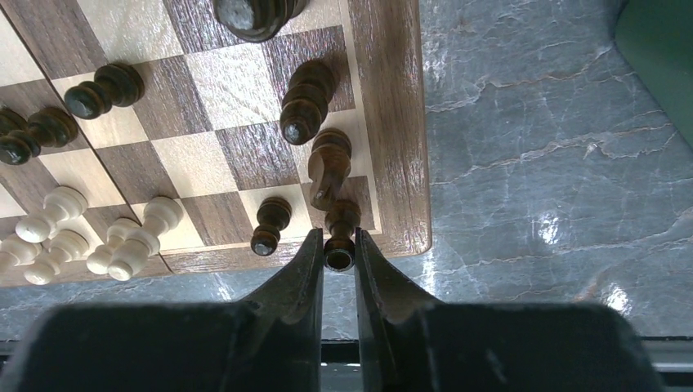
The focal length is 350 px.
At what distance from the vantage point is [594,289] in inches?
8.65

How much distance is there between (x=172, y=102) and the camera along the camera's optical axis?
0.461ft

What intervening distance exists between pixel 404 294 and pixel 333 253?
5.6cm

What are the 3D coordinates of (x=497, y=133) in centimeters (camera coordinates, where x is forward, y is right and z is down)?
(16.6, 7.2, -3.0)

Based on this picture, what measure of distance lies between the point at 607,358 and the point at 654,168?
7.54 inches

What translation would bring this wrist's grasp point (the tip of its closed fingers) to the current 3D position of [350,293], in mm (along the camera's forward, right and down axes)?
(88, 6, 48)

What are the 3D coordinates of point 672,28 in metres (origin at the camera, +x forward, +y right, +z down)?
(0.109, 0.102, -0.052)

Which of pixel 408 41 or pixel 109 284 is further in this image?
pixel 109 284

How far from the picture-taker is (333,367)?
0.951ft

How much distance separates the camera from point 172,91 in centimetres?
13.8

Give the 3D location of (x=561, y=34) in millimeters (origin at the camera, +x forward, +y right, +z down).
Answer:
(140, 87, -65)

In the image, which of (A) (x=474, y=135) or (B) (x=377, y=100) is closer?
(B) (x=377, y=100)

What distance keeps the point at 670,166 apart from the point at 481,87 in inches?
4.10

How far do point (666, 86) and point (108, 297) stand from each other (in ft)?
1.12

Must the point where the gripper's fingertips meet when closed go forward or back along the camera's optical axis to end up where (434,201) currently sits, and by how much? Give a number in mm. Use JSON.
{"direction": "forward", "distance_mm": 41}

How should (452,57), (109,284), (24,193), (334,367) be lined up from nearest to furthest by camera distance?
(452,57)
(24,193)
(109,284)
(334,367)

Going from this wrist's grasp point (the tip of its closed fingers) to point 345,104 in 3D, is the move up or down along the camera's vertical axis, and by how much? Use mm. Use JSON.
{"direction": "up", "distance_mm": 54}

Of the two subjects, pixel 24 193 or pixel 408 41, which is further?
pixel 24 193

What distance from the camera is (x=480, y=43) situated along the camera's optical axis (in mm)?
144

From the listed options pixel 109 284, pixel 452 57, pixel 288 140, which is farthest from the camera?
pixel 109 284

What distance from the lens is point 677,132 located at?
160 millimetres

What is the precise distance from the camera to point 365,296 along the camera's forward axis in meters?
0.09

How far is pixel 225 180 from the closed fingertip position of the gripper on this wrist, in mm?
59

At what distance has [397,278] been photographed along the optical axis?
0.303ft

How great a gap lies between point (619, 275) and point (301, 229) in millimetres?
195

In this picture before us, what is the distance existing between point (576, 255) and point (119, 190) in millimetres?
250

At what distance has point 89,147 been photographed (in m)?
0.15
